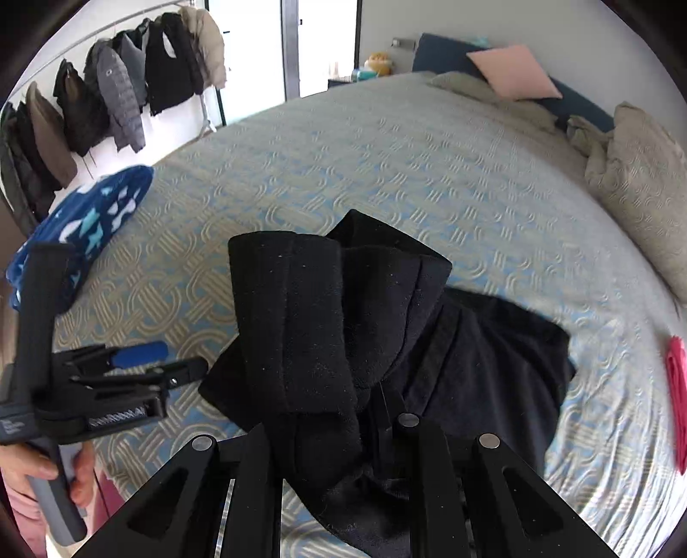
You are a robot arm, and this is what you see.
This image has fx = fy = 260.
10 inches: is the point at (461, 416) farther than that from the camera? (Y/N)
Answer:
N
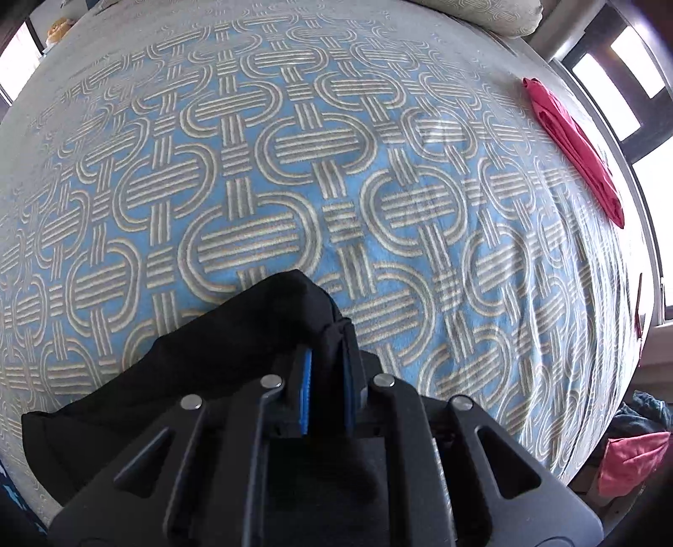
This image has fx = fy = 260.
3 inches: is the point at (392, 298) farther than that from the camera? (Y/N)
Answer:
Y
